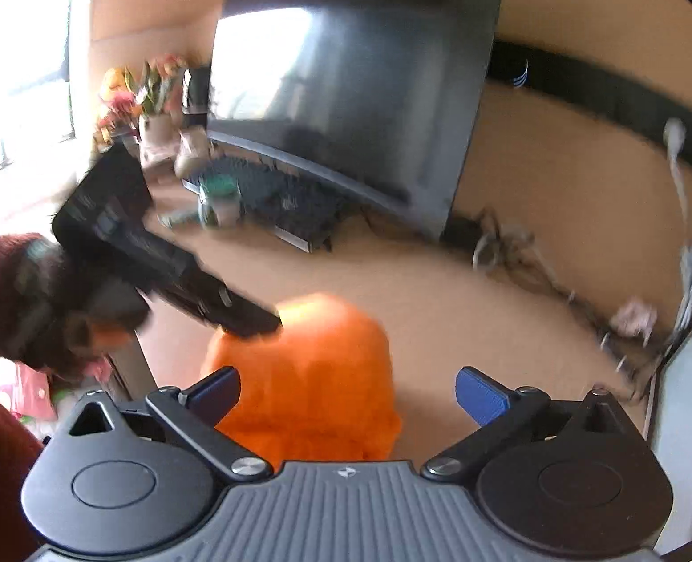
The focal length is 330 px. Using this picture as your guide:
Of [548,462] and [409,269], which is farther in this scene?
[409,269]

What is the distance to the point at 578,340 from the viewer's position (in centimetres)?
40.7

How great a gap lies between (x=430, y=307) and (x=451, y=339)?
0.198 ft

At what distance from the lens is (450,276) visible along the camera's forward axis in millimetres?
500

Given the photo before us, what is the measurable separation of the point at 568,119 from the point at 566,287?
0.274 metres

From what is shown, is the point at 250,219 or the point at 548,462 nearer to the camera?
the point at 548,462

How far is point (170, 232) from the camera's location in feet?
1.776

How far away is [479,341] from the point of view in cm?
39.5

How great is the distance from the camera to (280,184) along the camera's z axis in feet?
2.003

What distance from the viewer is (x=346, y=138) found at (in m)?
0.482

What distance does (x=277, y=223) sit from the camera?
542mm

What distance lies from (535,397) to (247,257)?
464 millimetres

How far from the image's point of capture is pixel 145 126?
838mm

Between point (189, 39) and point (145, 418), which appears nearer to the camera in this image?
point (145, 418)

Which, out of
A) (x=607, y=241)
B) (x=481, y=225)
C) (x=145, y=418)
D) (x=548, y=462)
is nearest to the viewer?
(x=548, y=462)

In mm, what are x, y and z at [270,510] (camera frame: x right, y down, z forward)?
(-12, 36, 43)

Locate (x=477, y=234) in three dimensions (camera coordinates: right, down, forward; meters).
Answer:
(0.221, -0.080, 0.533)

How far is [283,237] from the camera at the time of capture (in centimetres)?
54.0

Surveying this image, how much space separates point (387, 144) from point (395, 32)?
0.549 feet

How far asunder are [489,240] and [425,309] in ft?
0.553

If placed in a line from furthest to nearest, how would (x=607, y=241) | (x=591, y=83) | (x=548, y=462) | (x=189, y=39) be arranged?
(x=189, y=39) → (x=607, y=241) → (x=591, y=83) → (x=548, y=462)

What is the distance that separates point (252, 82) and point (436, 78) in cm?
44.4

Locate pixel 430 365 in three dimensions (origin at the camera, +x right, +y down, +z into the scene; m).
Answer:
(0.094, 0.094, 0.359)
